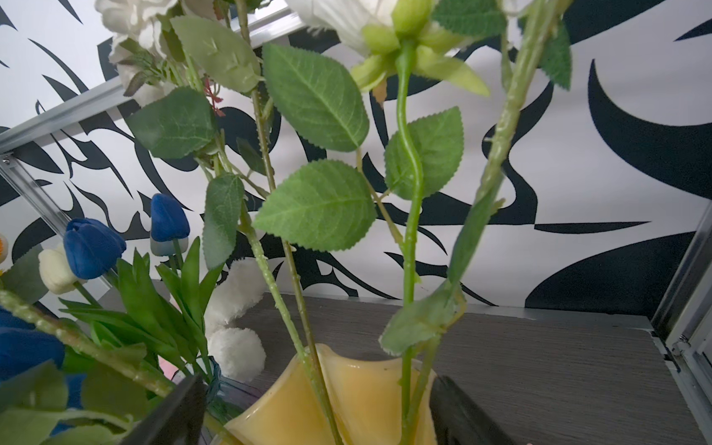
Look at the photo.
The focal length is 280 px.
Q1. Tell me whether the yellow vase seen at [370, 394] is closer to the camera than point [362, 206].
A1. Nope.

Q2. Depth reading at point [547, 52]? Round it.
A2. Approx. 11 cm.

Q3. How far from the camera would you say point [529, 247] is? Round it.
A3. Approx. 40 cm.

Q4. Distance, point [327, 7] to the yellow vase seen at [370, 394]? Round it.
A4. Approx. 18 cm.

Q5. Length of the straight line joining point [362, 206] and point [349, 10]? Round it.
A5. Approx. 7 cm.

Q6. Which has the lower depth value, point [374, 411] or point [327, 7]?
A6. Point [327, 7].

Q7. Guess how far point [460, 393] is from the lens. Round it.
A7. Approx. 8 cm.

